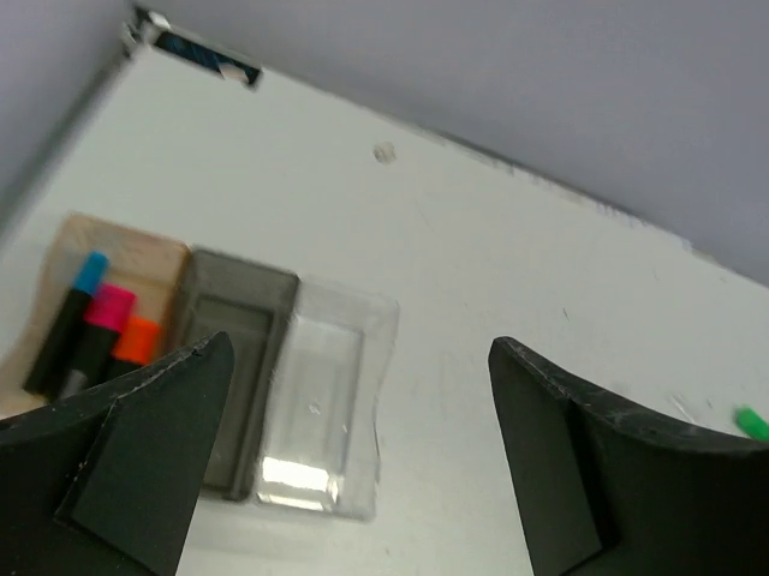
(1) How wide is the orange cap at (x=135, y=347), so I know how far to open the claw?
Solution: Approx. 2.5 centimeters
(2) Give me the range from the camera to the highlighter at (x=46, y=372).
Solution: Approx. 30.6 centimeters
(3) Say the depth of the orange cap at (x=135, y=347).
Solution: Approx. 33.5 centimeters
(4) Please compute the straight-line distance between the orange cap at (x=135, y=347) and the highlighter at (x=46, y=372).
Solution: Approx. 5.4 centimeters
